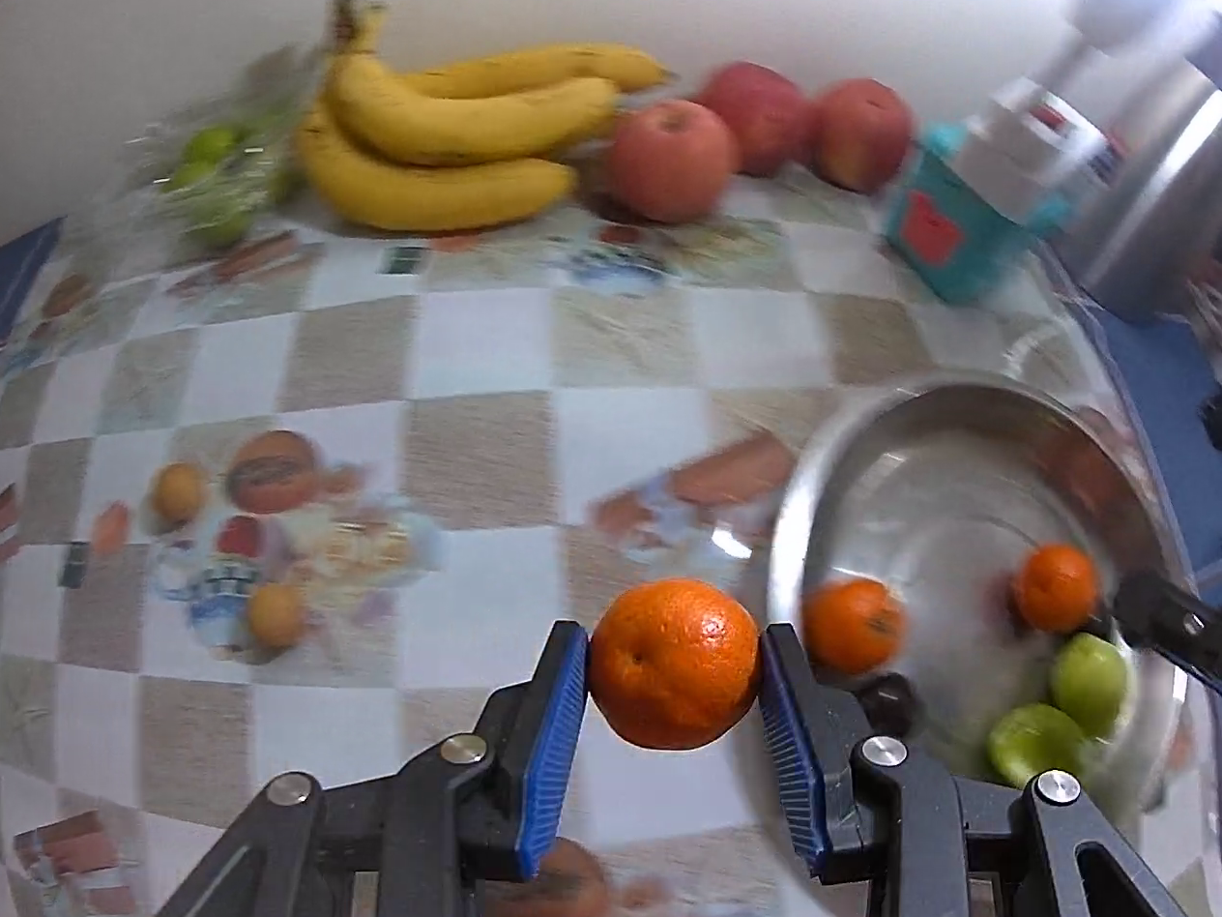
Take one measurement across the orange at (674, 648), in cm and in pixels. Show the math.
Actual span ≈ 3.5 cm
Opposite edges: (674, 578), (674, 751)
Span in the image = 751 - 578 = 173 px
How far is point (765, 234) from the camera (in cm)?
31.9
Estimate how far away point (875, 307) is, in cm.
30.6
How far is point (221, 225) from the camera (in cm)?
25.3
